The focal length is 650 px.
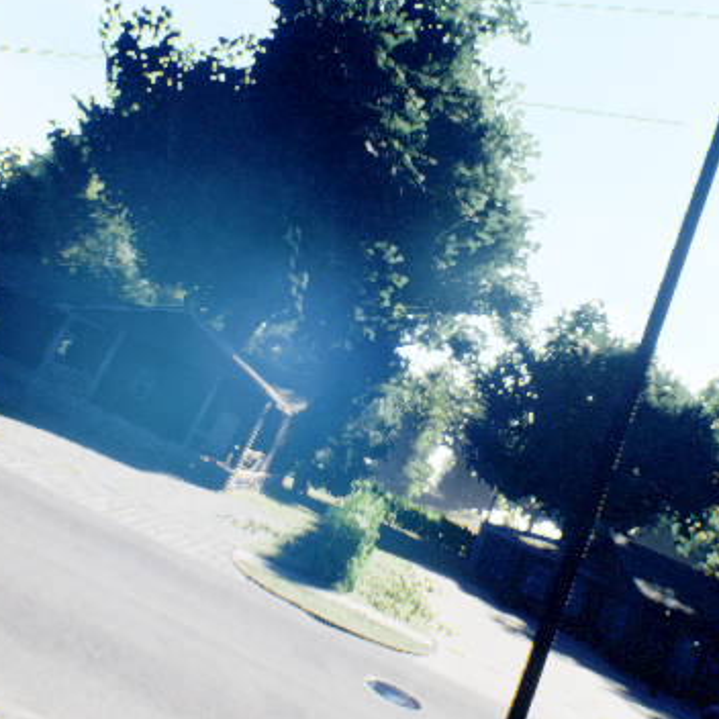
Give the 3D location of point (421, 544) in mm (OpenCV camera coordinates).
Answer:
(4895, 13855, 50683)

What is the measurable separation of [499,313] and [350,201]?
65.1 feet

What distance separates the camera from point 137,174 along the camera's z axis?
129 ft

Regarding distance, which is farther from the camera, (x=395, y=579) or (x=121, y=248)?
(x=121, y=248)

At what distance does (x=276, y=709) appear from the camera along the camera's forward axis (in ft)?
31.7

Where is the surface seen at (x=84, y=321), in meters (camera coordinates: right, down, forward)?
(-14.13, -2.11, 34.70)

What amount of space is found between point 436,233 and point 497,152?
264 inches

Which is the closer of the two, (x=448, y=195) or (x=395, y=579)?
(x=395, y=579)

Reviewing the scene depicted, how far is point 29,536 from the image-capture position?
40.5 feet

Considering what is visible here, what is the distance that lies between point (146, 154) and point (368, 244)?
50.8 feet

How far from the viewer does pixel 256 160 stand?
2998 centimetres

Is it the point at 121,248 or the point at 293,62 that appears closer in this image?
the point at 293,62

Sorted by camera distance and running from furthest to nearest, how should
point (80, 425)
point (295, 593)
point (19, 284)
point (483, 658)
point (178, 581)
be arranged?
point (19, 284) → point (80, 425) → point (483, 658) → point (295, 593) → point (178, 581)

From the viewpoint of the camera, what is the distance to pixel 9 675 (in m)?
7.50

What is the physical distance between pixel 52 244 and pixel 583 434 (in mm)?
45131

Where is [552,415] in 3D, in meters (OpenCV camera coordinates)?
(17.40, 4.83, 58.05)

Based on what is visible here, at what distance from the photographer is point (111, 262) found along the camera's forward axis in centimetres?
6981

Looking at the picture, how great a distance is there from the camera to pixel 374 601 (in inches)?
803

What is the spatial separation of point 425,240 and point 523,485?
1072 inches

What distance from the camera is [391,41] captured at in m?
28.9

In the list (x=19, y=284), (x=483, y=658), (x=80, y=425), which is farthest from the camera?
(x=19, y=284)

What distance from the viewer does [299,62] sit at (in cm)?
2923

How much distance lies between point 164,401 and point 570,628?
80.1ft
